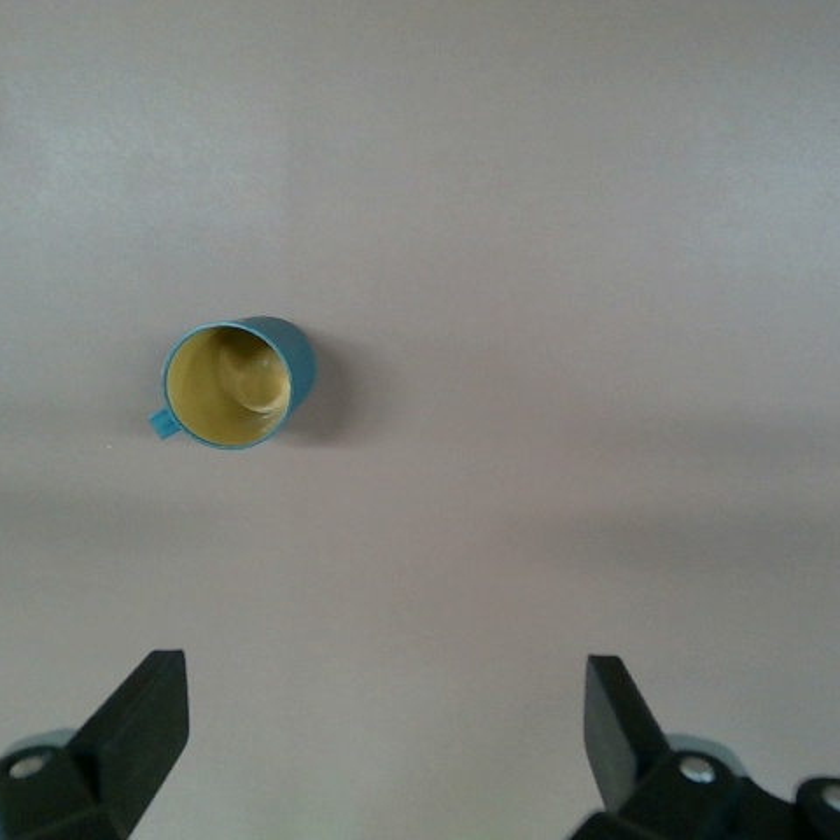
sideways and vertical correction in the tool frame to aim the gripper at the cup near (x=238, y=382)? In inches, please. left by 5.4, then up by 1.9
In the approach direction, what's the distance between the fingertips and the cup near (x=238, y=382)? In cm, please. 35.8
